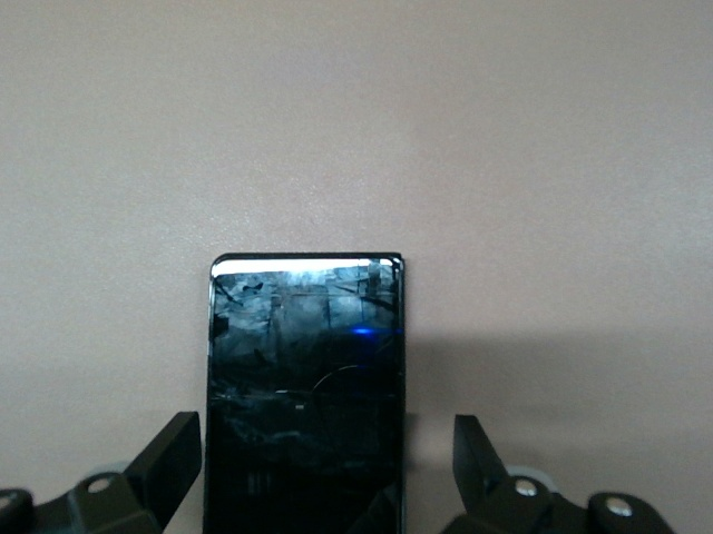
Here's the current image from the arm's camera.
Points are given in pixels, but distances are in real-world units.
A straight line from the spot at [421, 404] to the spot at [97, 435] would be 12.8 cm long.
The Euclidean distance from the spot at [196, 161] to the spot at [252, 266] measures 5.2 cm.
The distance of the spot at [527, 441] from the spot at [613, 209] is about 9.5 cm.
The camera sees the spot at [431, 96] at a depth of 17.2 cm.
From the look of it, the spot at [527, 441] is 16.2 cm from the camera.
